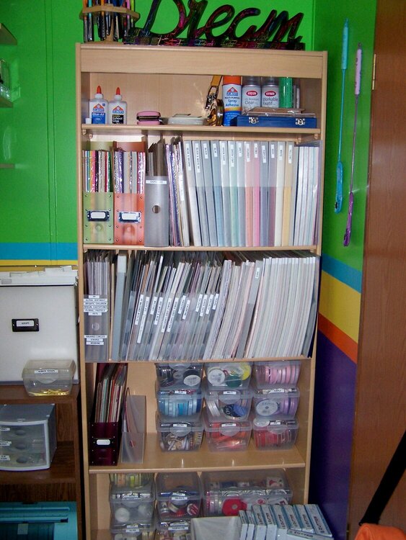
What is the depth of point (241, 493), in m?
2.238
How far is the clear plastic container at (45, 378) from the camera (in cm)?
204.7
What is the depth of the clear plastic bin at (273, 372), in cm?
216.8
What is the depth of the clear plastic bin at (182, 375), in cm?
216.6
